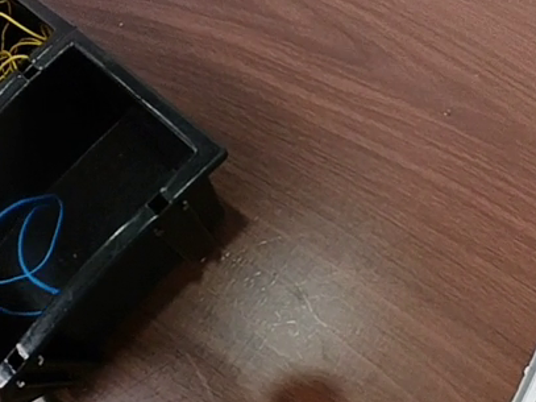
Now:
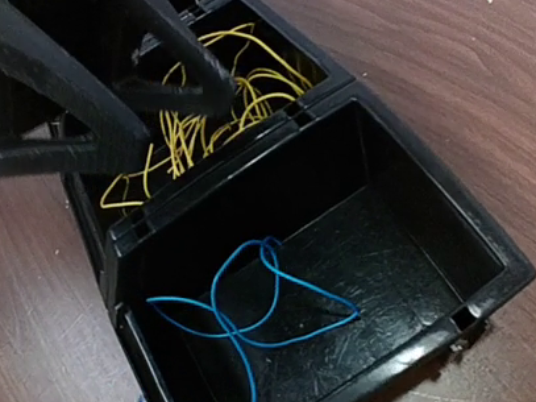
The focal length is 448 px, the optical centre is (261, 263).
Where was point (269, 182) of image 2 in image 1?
[16, 133]
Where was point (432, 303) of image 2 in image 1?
hidden
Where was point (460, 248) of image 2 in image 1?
[176, 151]
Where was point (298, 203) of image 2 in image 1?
[53, 148]
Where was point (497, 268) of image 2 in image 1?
[192, 156]
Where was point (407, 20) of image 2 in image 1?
out of view
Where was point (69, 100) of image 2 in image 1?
moved
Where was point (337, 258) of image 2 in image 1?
[98, 190]
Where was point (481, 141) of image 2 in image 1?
[225, 60]
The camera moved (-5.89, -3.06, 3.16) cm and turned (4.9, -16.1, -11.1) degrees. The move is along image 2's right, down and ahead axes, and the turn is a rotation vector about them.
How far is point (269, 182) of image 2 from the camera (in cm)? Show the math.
In image 1: (16, 133)
Lens distortion: too large to triangulate
Depth by eye: about 21.2 cm
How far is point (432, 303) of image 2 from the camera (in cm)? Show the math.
In image 1: hidden, so can't triangulate
Depth by eye: about 22.5 cm
